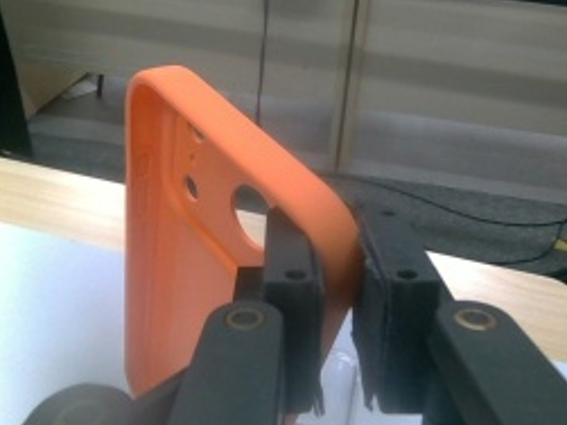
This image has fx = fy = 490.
Which is at less depth: the surface at 394,21 or the surface at 30,322?
Answer:
surface at 30,322
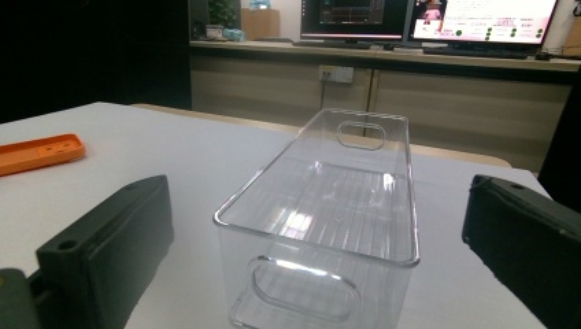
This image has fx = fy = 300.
Which is at less depth: the surface at 313,89 or the bin seen at 329,206?
Answer:
bin seen at 329,206
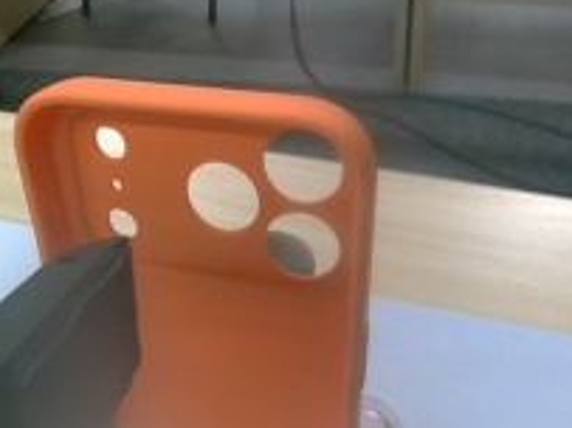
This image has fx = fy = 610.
Which is at less depth: the case seen at 221,359 or the surface at 550,215?
Answer:
case seen at 221,359
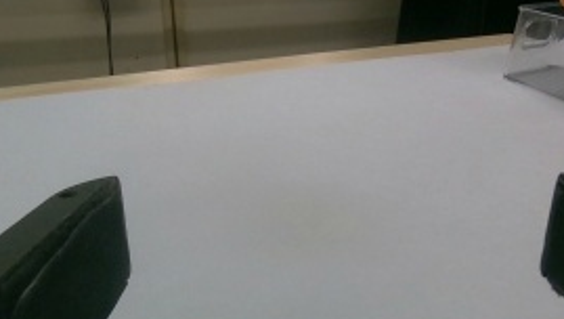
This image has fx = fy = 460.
Which is at less depth: the surface at 76,26 or the surface at 78,126?
Answer:
surface at 78,126
